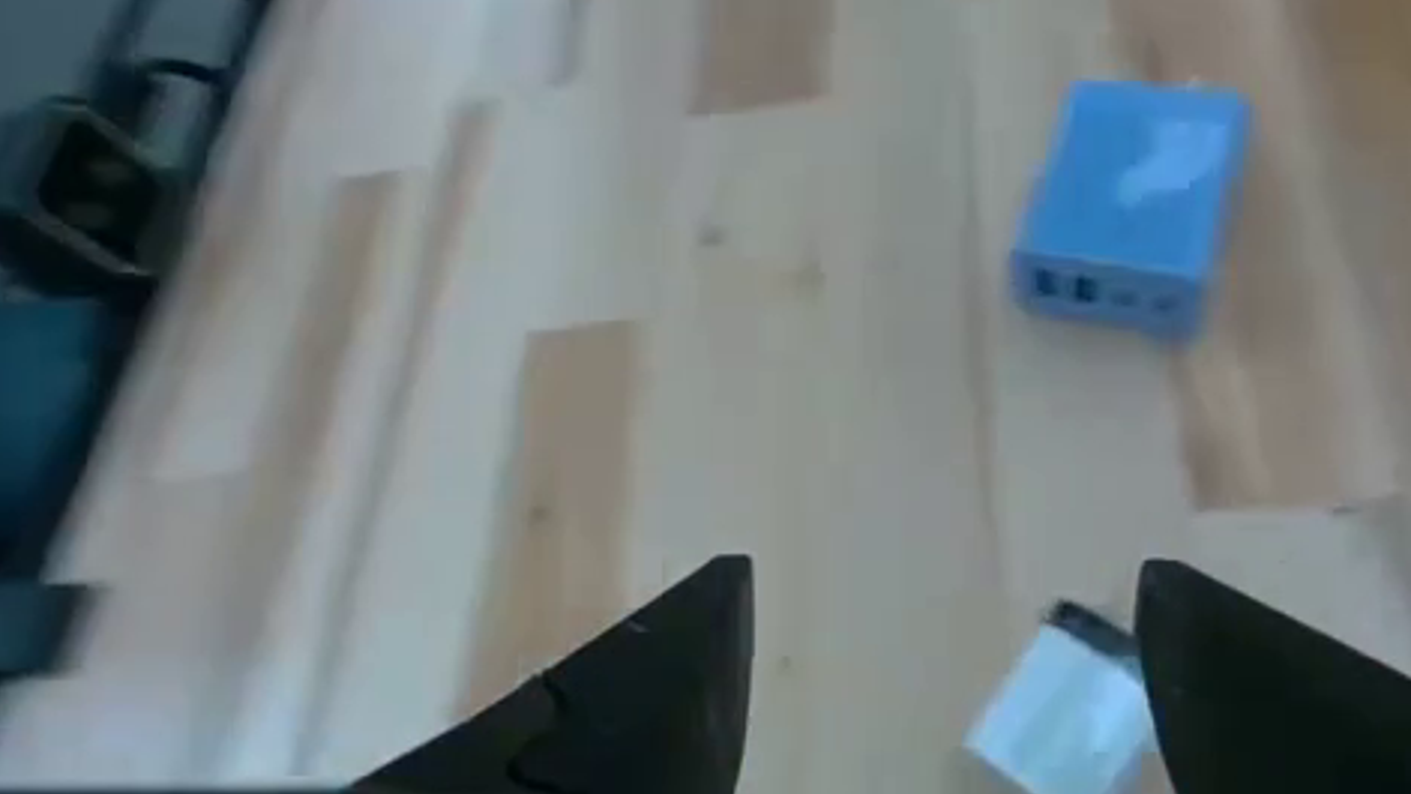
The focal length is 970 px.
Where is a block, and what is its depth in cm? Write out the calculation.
Pixel: (1130, 205)
Endpoints: (1100, 321), (1158, 89)
Apparent span = sqrt((1158 - 1100)^2 + (321 - 89)^2) = 239 px
Actual span ≈ 5.8 cm
Distance from the camera = focal length * actual span / apparent span = 970 * 5.8 / 239 = 23.5 cm
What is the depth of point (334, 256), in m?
0.32
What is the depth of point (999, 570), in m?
0.22
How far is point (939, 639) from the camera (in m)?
0.22
